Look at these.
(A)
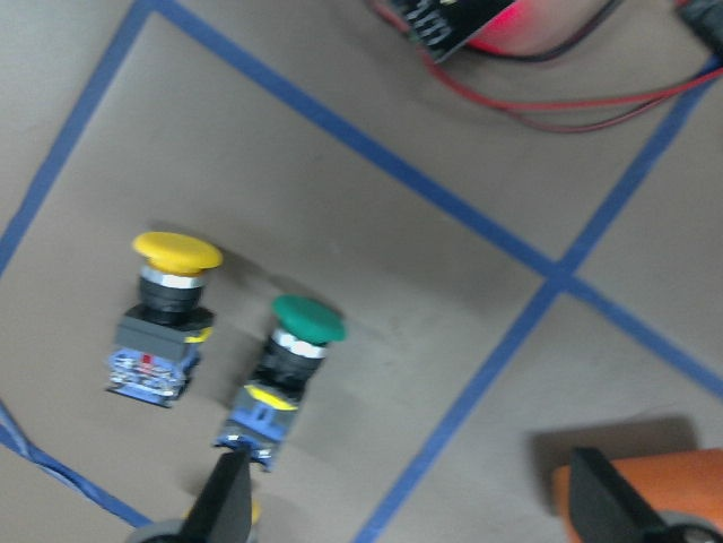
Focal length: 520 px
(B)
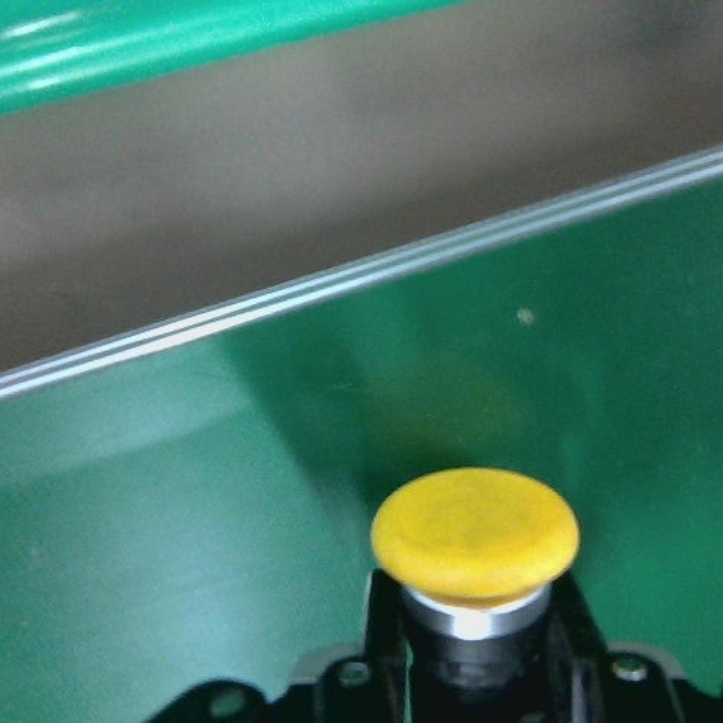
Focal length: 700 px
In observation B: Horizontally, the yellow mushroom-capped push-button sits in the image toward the right.
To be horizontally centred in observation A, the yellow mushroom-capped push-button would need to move right.
